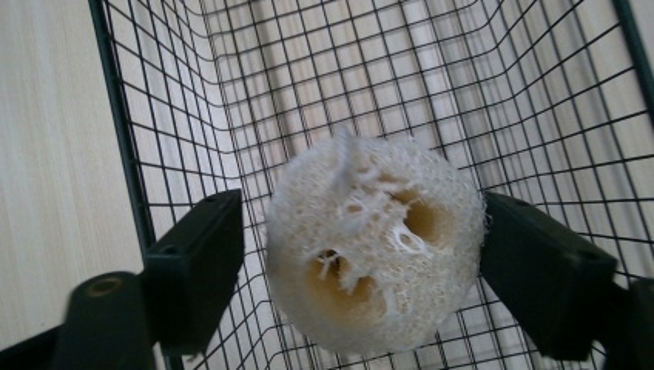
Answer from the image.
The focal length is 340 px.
Under 100mm from the camera, the surface at (386,296)?
Answer:
Yep.
Check whether the loofah sponge seen at (375,245) lies at a greater depth than the surface at (233,113).
Answer:
Nope.
depth of the surface at (85,56)
I need it in mm. Digits only.
Answer:
190
Give the depth of the surface at (401,30) relative to the camera. I need it in mm. Digits only.
Answer:
172
From the camera, how far is the surface at (343,84) (mm)? Digits only.
Answer:
174
I want to know how far the surface at (360,84) is from the loofah sponge seen at (375,245). I need it in mm. Digits only.
Answer:
118
